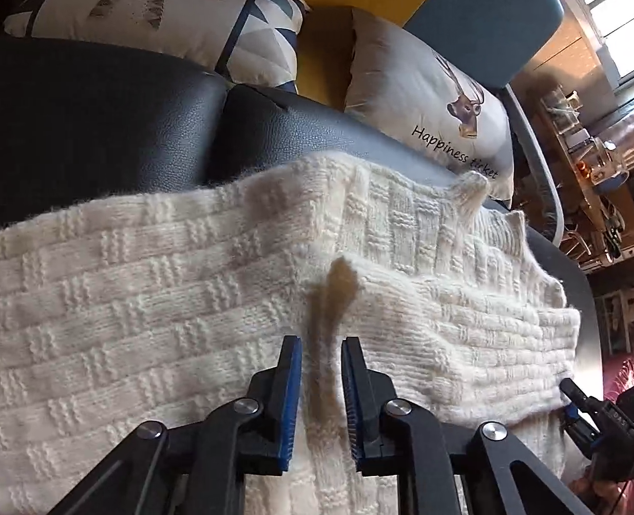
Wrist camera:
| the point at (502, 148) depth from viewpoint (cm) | 63.1 |
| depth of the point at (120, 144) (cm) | 14.1 |
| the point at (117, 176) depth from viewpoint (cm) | 13.5 |
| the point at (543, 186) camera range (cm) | 59.9 |
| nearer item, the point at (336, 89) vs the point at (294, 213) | point at (294, 213) |
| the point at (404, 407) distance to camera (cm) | 7.7 |
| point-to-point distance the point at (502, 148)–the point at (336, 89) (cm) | 42.2 |
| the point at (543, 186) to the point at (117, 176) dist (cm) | 80.2 |
